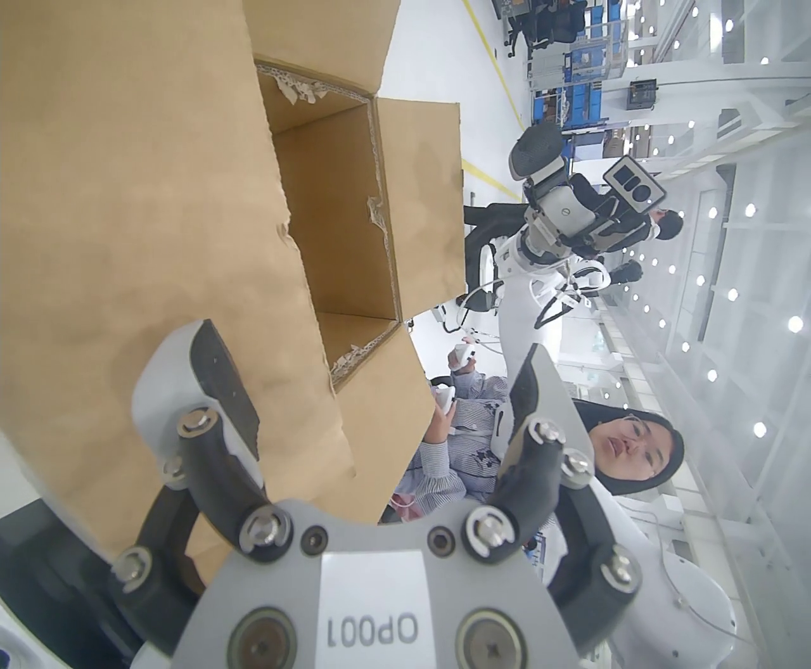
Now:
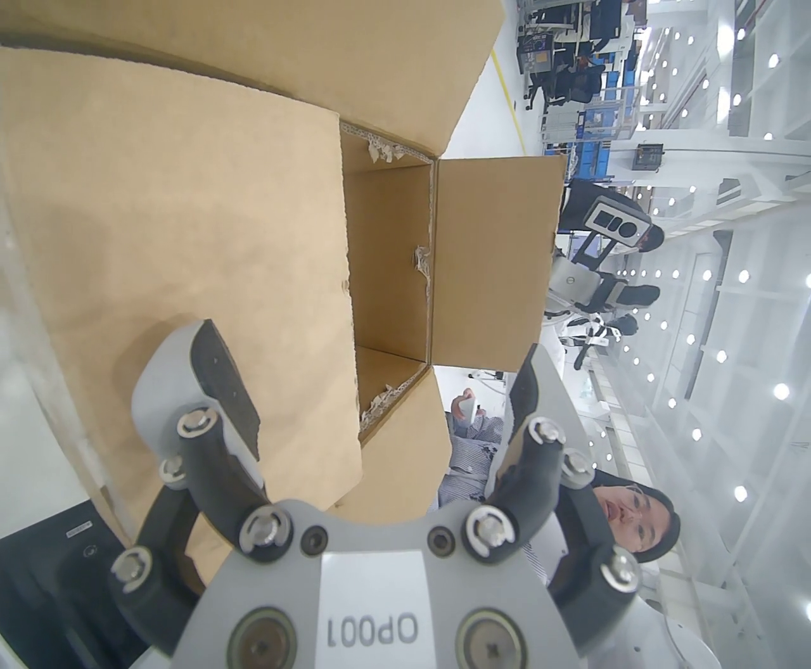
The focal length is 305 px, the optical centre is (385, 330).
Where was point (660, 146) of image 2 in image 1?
[653, 81]
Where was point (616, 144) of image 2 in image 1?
[608, 84]
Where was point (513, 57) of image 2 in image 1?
[488, 2]
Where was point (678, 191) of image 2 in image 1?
[676, 128]
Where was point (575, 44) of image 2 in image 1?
out of view
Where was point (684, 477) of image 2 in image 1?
[702, 419]
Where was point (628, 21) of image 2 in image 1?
out of view
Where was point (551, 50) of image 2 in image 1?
out of view
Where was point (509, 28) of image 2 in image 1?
out of view
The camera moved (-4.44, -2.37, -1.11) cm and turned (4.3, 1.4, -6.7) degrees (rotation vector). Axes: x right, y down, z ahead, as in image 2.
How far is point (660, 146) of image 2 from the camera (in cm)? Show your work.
In image 1: (653, 81)
Lens distortion: too large to triangulate
Depth ≈ 614.2 cm
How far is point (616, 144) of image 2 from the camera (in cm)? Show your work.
In image 1: (608, 84)
Lens distortion: too large to triangulate
Depth ≈ 655.8 cm
